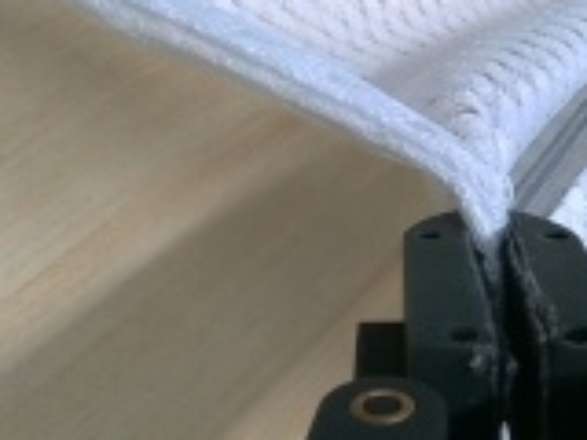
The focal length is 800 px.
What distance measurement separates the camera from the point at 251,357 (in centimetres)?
14.7

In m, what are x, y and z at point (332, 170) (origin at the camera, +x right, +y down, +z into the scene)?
(0.009, -0.010, 0.168)

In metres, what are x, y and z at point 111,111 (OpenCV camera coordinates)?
(-0.033, -0.020, 0.154)

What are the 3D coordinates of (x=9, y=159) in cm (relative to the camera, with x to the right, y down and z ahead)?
(-4.7, -1.0, 14.3)

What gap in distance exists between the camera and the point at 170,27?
11.9 centimetres

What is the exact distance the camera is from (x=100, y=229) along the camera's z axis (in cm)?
14.5

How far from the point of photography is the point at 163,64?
161 mm

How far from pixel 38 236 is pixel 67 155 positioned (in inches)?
0.63

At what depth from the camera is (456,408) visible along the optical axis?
0.256 feet

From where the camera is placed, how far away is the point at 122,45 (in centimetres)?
15.9

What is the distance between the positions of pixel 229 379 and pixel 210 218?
0.030 metres

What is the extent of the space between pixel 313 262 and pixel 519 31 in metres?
0.071

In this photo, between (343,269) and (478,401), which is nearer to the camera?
(478,401)

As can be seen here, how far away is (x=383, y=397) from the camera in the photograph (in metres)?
0.073

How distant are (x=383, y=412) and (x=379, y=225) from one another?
9.7 centimetres

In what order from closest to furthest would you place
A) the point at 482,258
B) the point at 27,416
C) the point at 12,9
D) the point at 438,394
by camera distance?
1. the point at 438,394
2. the point at 482,258
3. the point at 27,416
4. the point at 12,9

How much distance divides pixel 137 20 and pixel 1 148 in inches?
1.52

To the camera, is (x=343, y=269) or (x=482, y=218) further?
(x=343, y=269)

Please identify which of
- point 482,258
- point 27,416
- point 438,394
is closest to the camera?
point 438,394

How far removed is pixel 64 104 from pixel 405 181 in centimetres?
7.1

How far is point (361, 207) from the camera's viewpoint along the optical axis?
16.8 cm

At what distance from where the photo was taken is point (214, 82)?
16.5 cm
